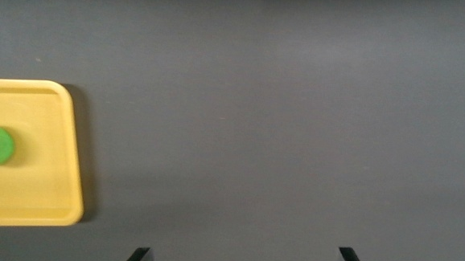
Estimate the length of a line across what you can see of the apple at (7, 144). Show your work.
Physical size ≈ 5.3 cm
Edge pixels: (7, 132), (7, 161)
Size in the image = 161 − 132 = 29 px
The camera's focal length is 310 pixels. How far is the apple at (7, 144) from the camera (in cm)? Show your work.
Distance = focal length × physical size / size in the image = 310 × 5.3 / 29 = 56.7 cm
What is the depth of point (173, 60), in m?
0.553
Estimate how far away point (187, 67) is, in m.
0.556
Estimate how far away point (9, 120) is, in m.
0.560
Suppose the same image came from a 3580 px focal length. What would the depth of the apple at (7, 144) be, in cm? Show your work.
Distance = focal length × physical size / size in the image = 3580 × 5.3 / 29 = 654.3 cm
